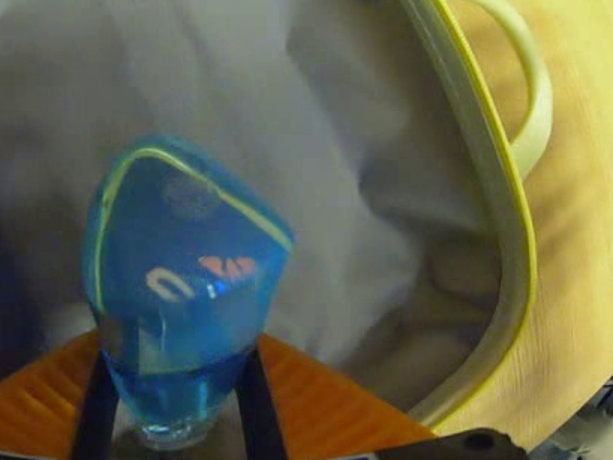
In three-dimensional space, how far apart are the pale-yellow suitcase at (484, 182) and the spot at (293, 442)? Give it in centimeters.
15.8
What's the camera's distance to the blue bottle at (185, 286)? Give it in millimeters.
81
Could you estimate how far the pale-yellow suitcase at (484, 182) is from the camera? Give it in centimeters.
20.9
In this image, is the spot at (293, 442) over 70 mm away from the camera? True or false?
true
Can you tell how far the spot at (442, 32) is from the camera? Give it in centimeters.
19.0
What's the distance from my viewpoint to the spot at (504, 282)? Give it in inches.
8.2
